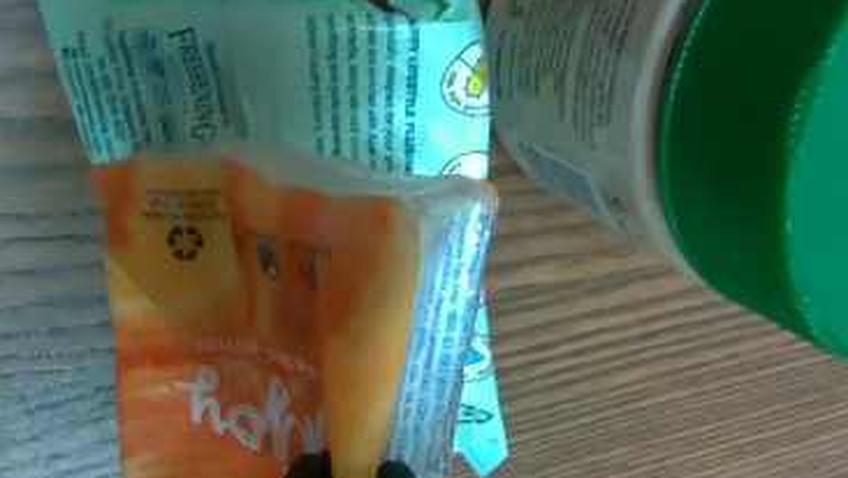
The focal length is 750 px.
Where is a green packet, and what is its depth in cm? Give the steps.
Location: (216, 49)
Opposite edges: (46, 24), (483, 40)
Size in the image = √((483 - 46)² + (40 - 24)²) = 437 px
Actual size ≈ 6.8 cm
Depth = focal length × actual size / size in the image = 750 × 6.8 / 437 = 11.7 cm
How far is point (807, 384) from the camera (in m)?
0.22
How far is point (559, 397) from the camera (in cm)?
19.4
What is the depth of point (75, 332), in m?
0.15
